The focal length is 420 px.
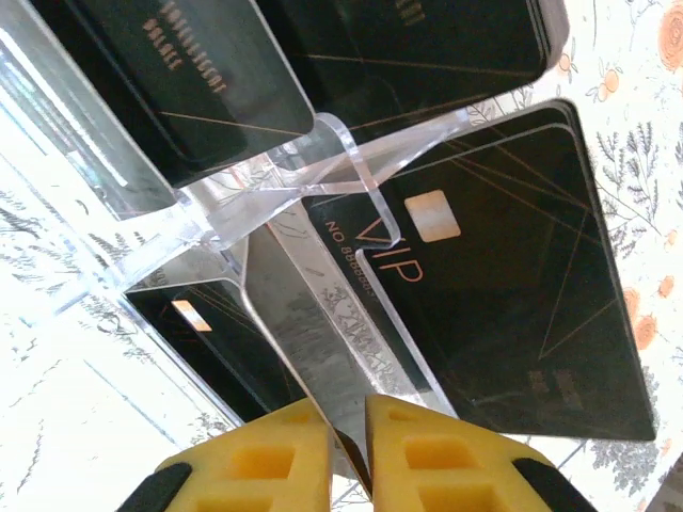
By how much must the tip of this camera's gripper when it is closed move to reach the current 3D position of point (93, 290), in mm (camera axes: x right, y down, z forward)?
(-86, -24, 46)

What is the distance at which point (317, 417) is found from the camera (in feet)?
0.26

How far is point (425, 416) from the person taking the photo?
0.255 ft

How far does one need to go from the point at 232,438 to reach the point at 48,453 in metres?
0.12

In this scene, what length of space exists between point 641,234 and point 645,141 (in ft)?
0.21

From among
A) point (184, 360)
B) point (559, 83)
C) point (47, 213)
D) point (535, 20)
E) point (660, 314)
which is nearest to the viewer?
point (535, 20)

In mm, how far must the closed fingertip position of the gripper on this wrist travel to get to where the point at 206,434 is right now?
101

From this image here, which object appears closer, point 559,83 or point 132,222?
point 132,222

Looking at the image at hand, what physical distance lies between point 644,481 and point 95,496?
1.412ft

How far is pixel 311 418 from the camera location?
78mm

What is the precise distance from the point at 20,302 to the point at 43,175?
4.1 cm

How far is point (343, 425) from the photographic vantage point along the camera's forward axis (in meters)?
0.08

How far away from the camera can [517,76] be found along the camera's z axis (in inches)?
2.51

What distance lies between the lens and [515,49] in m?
0.06

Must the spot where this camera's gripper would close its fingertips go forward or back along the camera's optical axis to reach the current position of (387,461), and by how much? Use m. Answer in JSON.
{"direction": "back", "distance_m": 0.030}

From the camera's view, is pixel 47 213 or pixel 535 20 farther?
pixel 47 213

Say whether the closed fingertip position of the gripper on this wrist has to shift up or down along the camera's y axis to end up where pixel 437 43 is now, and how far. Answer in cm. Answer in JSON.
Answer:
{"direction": "up", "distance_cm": 6.9}

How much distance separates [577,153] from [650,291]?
0.30 m

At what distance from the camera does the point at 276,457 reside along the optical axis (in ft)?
0.23

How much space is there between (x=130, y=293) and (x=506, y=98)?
18.8cm

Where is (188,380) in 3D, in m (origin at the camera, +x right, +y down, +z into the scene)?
(-0.060, 0.048, 0.160)

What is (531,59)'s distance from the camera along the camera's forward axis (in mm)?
62

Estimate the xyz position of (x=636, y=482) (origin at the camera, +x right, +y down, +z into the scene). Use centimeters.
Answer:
(25.4, 19.8, 35.9)

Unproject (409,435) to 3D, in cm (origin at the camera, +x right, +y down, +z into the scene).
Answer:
(1.1, 3.1, 7.1)

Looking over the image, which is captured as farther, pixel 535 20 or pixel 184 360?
pixel 184 360

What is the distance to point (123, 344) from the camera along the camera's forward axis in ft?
0.48

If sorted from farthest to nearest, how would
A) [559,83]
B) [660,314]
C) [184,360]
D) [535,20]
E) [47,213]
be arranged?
[660,314]
[559,83]
[184,360]
[47,213]
[535,20]
